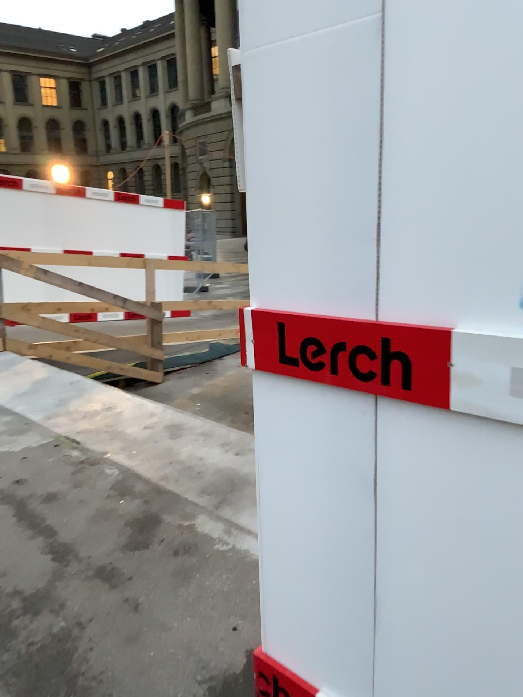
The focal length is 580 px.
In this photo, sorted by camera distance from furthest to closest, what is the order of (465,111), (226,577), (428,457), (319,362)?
(226,577) → (319,362) → (428,457) → (465,111)

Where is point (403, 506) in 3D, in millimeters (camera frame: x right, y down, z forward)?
(290, 337, 1175)

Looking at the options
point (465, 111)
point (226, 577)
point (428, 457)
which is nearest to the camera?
point (465, 111)

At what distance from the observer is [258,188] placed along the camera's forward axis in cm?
131

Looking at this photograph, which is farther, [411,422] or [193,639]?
[193,639]

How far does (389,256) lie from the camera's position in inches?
42.3

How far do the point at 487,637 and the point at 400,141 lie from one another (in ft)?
3.05

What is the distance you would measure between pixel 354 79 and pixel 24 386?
402 cm

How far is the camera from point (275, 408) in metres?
1.38

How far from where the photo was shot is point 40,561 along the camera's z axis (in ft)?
7.54

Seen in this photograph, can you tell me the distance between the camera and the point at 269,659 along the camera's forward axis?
156cm

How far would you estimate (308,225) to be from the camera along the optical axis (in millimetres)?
1210

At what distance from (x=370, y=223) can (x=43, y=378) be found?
13.5 feet

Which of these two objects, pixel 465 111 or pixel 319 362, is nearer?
pixel 465 111

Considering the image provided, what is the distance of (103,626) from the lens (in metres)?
1.91

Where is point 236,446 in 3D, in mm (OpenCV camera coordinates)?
(-132, 599, 3273)

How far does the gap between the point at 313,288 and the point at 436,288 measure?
28 centimetres

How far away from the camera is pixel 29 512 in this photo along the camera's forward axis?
269 centimetres

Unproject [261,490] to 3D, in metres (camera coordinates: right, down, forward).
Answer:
(0.00, 0.38, 1.48)

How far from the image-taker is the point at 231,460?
3102mm

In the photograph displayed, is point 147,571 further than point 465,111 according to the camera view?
Yes

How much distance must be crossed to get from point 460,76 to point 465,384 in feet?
1.66

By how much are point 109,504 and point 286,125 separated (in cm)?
207
